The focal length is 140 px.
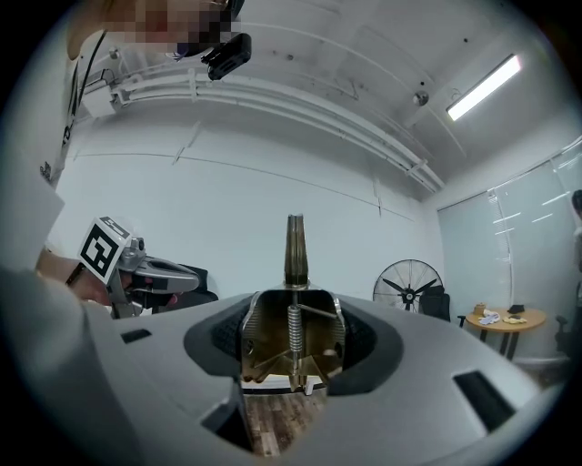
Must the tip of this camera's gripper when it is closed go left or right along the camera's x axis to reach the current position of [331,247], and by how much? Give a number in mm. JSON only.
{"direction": "right", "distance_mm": 390}

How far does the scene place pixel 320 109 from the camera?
112.4cm

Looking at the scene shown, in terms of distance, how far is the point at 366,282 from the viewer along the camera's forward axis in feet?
4.334

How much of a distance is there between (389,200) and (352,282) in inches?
53.56

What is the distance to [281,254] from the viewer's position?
115.8cm

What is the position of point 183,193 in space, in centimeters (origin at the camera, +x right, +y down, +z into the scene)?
(-99.1, -32.4, 104.0)

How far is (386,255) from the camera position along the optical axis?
148.9cm

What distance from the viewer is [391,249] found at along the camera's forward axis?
1540mm

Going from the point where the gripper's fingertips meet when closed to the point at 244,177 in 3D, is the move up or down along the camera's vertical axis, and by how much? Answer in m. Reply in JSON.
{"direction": "up", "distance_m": 0.543}

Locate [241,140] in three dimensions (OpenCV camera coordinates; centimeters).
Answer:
(-57.0, -99.4, 134.0)

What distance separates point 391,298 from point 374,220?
94.3cm

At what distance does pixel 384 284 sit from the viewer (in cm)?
130.4

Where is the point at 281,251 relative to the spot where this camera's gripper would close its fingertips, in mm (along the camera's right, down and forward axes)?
(-85, 140, 1056)

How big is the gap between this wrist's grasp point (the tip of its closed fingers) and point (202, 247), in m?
1.147

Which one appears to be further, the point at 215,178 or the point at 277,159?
the point at 277,159

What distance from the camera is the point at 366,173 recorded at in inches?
69.36

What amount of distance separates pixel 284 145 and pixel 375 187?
53.41 inches

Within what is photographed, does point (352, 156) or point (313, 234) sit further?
point (352, 156)

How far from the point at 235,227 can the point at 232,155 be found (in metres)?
0.787

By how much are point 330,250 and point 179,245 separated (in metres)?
1.345

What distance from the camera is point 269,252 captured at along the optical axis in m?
1.134

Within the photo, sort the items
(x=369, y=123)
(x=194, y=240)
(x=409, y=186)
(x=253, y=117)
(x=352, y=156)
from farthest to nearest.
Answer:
(x=409, y=186) → (x=352, y=156) → (x=253, y=117) → (x=369, y=123) → (x=194, y=240)

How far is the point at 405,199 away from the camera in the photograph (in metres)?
1.919

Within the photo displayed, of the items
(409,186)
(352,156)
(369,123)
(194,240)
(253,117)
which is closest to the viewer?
(194,240)

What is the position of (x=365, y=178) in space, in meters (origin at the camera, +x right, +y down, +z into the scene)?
(1.014, -0.699, 1.723)

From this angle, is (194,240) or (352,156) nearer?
(194,240)

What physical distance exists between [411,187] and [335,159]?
1802 mm
